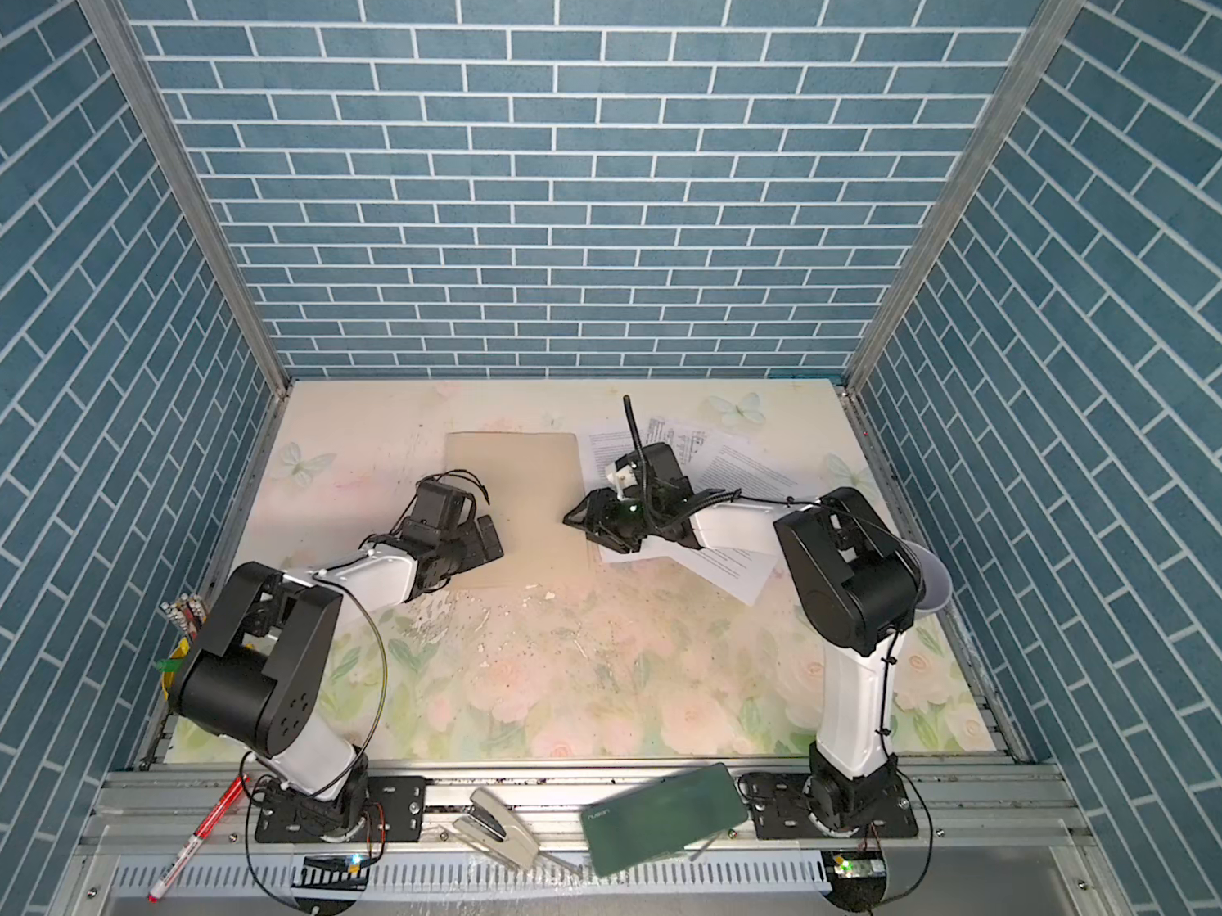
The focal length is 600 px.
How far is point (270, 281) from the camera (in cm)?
109.8
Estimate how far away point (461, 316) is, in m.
1.162
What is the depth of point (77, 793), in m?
0.728
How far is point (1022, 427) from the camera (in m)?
0.840
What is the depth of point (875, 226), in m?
1.016
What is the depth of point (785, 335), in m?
1.200
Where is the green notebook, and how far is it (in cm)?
(642, 824), 73.8 cm
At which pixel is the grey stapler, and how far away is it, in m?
(489, 823), 0.724 m
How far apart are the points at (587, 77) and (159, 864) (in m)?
1.135
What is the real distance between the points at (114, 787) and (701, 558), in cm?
87.7
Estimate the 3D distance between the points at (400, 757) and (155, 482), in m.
0.524
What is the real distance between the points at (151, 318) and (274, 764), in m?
0.653
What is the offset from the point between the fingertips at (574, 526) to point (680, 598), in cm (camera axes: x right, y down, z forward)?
16.3, 10.5, -4.7
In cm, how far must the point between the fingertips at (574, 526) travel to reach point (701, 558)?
21.1
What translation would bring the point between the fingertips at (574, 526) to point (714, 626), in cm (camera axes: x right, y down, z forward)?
20.6, 13.9, -7.8
